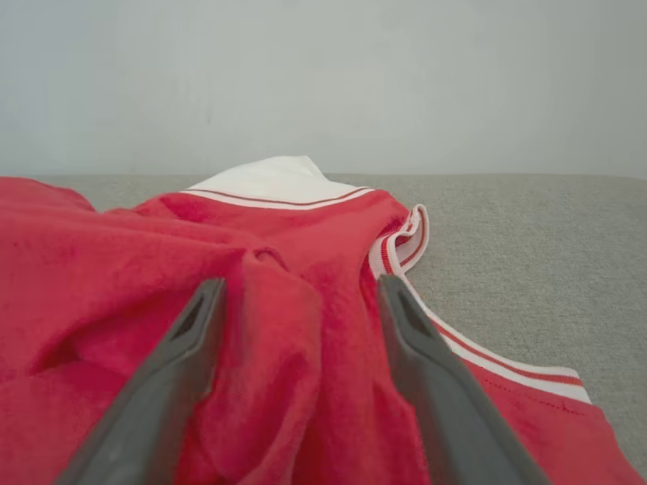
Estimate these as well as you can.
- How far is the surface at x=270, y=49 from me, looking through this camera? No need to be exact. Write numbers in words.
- seventeen inches
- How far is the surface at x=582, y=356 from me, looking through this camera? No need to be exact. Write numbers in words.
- seven inches
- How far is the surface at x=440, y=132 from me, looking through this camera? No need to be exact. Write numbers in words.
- eighteen inches
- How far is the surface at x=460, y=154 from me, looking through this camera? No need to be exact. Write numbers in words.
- nineteen inches
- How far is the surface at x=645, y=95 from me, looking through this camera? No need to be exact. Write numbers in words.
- seventeen inches
